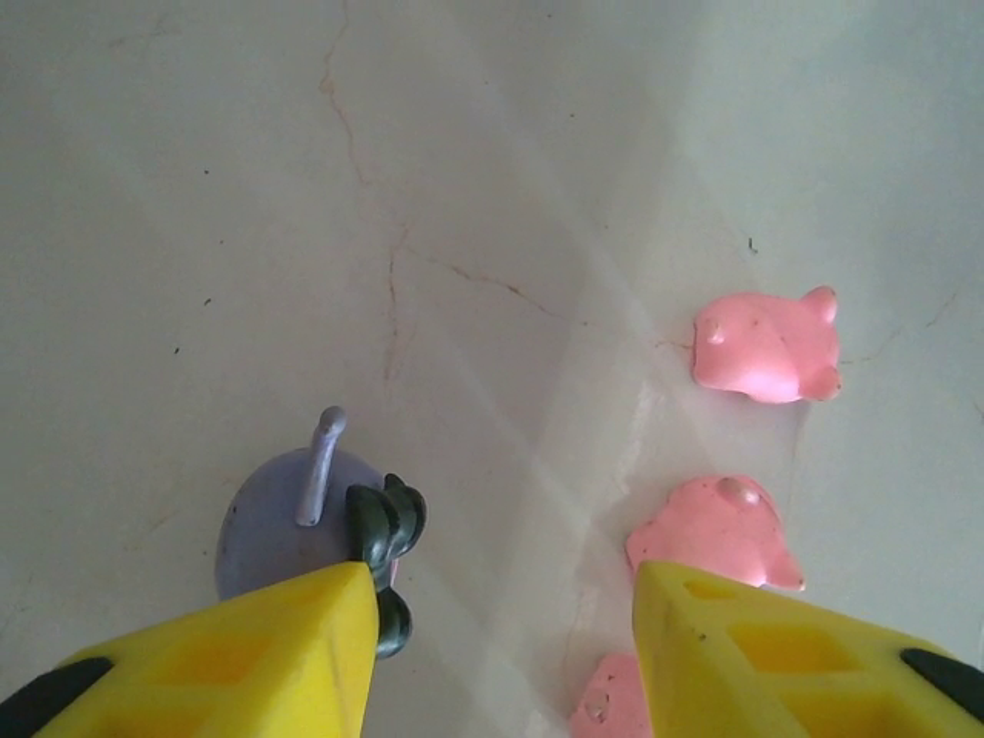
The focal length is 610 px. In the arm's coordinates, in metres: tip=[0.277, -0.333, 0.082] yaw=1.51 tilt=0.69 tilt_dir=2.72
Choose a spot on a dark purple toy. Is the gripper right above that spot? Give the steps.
Dark purple toy: pixel (294, 517)
Going straight down, the gripper lands at: (431, 551)
Gap right in the image ≈ -0.032 m
Gap up in the image ≈ 0.011 m
Image right, in the arm's axes = (cos(yaw), sin(yaw)) = (cos(1.51), sin(1.51)) = (0.061, 0.998)
Image up, in the arm's axes = (-sin(yaw), cos(yaw)) = (-0.998, 0.061)
Move = gap right × image right + gap up × image up = -0.032 × (0.061, 0.998) + 0.011 × (-0.998, 0.061) = (-0.013, -0.031) m
New position = tip + move = (0.277, -0.333) + (-0.013, -0.031) = (0.264, -0.364) m
Length of the move = √((-0.013)² + (-0.031)²) = 0.034 m
Lined up (within 0.02 m)? 0.034 ≥ 0.02, so no
